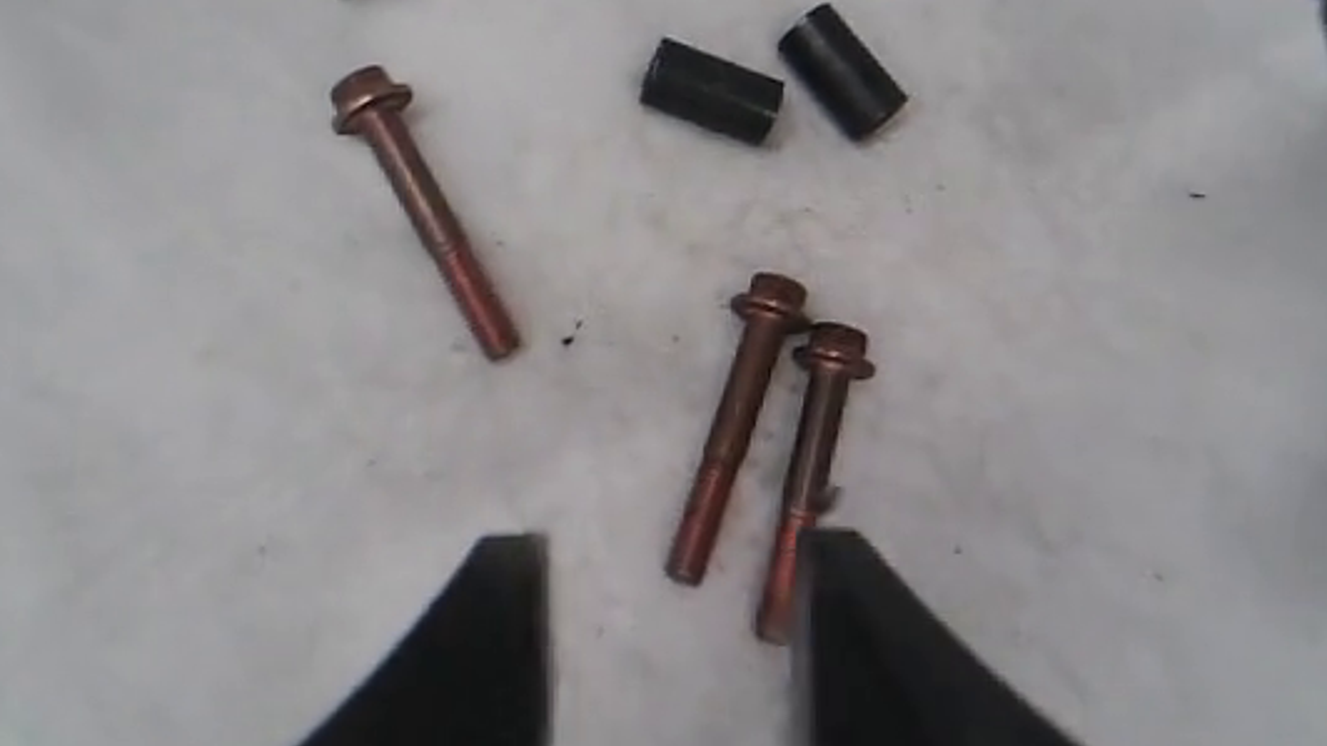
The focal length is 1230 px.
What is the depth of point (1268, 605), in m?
0.314
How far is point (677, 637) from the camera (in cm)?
27.5
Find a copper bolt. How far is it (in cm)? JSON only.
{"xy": [769, 308], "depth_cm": 29.3}
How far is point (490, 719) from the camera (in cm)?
8.6
